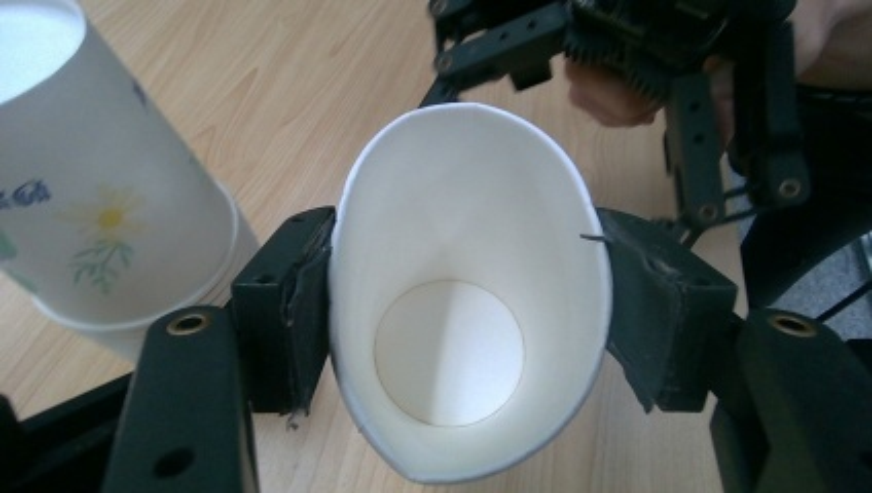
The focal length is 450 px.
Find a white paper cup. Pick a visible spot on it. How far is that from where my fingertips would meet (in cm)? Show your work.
Where the fingertips would meet: pixel (475, 254), depth ≈ 11.2 cm
White paper cup: pixel (469, 278), depth ≈ 15.2 cm
Ahead = object depth − fingertip depth = 15.2 − 11.2 = 4.0 cm
Right of the fingertips ≈ 0.2 cm
Down from the fingertips ≈ 0.9 cm
Total distance = √(ahead² + right² + down²) = √(4.0² + 0.2² + 0.9²) = 4.1 cm
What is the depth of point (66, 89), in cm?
10.0
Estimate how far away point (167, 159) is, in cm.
13.1
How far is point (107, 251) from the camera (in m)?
0.123
